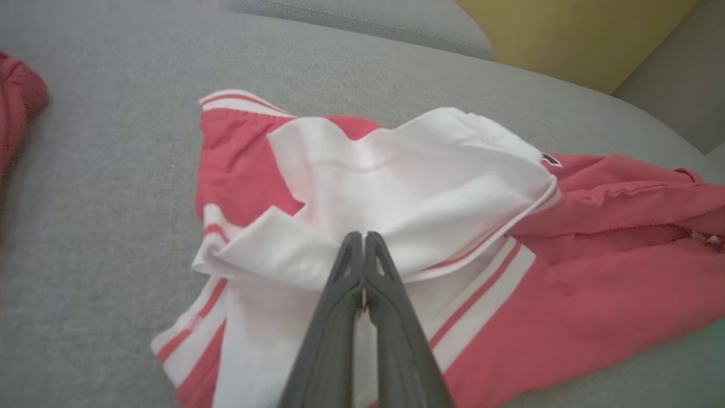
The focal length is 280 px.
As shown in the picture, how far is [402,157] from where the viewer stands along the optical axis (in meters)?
0.13

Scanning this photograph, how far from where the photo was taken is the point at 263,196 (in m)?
0.11

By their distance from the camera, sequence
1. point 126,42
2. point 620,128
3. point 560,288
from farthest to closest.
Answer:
point 620,128, point 126,42, point 560,288

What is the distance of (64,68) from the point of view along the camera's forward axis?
0.16m

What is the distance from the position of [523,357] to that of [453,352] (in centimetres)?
3.4

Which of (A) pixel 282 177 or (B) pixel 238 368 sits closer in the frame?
(B) pixel 238 368

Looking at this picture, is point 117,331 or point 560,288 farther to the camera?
point 560,288

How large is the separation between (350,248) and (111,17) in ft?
0.96

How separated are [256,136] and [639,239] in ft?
0.82

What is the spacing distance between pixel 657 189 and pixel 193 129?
0.29 metres

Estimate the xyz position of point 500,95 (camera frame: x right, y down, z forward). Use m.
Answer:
(0.150, -0.131, 0.295)

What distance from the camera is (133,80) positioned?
16.7cm

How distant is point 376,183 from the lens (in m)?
0.12

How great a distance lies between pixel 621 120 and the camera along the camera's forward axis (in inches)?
14.90

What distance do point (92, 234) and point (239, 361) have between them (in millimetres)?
84

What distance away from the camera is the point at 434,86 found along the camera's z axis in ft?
0.86

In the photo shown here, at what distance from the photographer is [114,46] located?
0.609ft

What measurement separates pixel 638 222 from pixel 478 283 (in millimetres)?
141

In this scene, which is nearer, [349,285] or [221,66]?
[349,285]

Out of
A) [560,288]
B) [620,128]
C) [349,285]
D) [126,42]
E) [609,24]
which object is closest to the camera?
[349,285]

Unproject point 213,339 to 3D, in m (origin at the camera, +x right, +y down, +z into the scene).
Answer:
(-0.054, 0.044, 0.098)

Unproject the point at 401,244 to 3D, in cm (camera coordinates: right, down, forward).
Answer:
(1.6, 1.1, 11.1)

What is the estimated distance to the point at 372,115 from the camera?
0.21 meters
